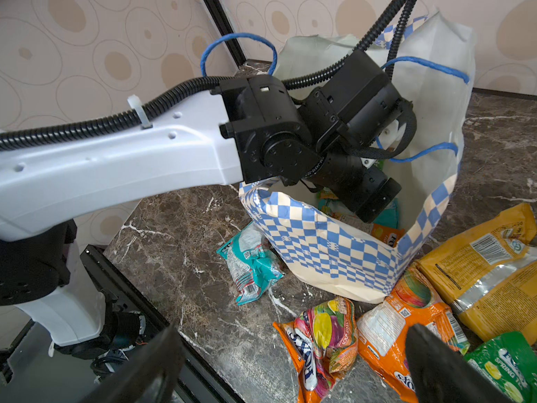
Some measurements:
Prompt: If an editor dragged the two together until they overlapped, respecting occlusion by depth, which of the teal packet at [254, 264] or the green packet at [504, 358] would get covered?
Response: the teal packet

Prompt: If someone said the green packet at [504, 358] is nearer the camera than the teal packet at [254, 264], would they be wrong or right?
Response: right

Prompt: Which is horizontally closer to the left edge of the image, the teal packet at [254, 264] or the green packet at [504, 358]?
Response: the teal packet

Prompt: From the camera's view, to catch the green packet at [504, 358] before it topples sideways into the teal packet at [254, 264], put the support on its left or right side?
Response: left

